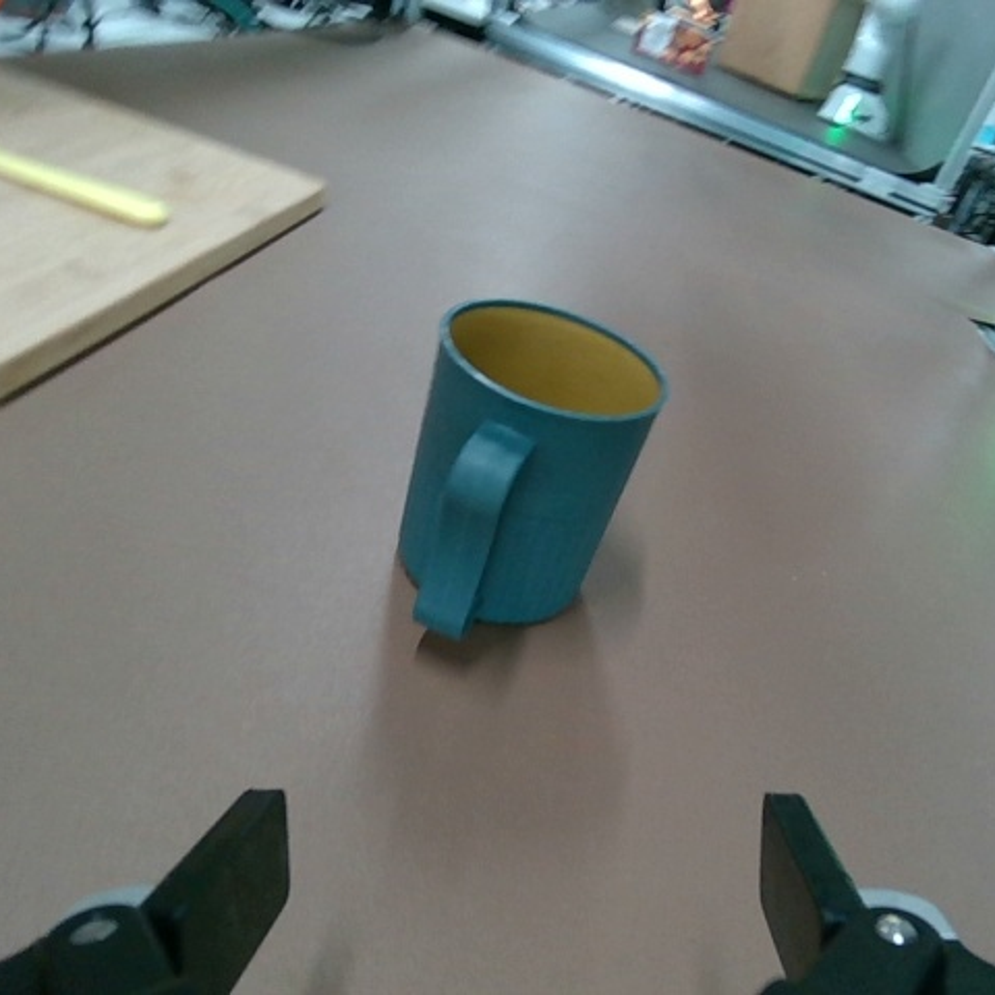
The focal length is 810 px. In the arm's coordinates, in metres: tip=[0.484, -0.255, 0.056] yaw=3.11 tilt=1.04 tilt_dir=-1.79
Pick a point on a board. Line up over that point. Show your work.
Board: at (77, 229)
Going straight down, the gripper lands at: (465, 948)
Offset right in the picture ≈ -0.236 m
Offset up in the picture ≈ 0.313 m
Picture right, in the arm's axes = (cos(yaw), sin(yaw)) = (cos(3.11), sin(3.11)) = (-1.000, 0.032)
Picture up, in the arm's axes = (-sin(yaw), cos(yaw)) = (-0.032, -1.000)
Move = offset right · picture right + offset up · picture up = -0.236 · (-1.000, 0.032) + 0.313 · (-0.032, -1.000) = (0.226, -0.321) m
Target = tip + move = (0.484, -0.255) + (0.226, -0.321) = (0.710, -0.576) m
Length of the move = √(0.226² + (-0.321)²) = 0.393 m
Already lined up (within 0.02 m)? 0.393 ≥ 0.02, so no
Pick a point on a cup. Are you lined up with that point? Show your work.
Cup: at (529, 486)
Going straight down, the gripper lands at: (465, 948)
Offset right in the picture ≈ -0.005 m (measured parallel to the ground, though from here the point appears right of the landing spot)
Offset up in the picture ≈ 0.112 m
Picture right, in the arm's axes = (cos(yaw), sin(yaw)) = (cos(3.11), sin(3.11)) = (-1.000, 0.032)
Picture up, in the arm's axes = (-sin(yaw), cos(yaw)) = (-0.032, -1.000)
Move = offset right · picture right + offset up · picture up = -0.005 · (-1.000, 0.032) + 0.112 · (-0.032, -1.000) = (0.001, -0.112) m
Target = tip + move = (0.484, -0.255) + (0.001, -0.112) = (0.485, -0.367) m
Length of the move = √(0.001² + (-0.112)²) = 0.112 m
Lined up (within 0.02 m)? 0.112 ≥ 0.02, so no
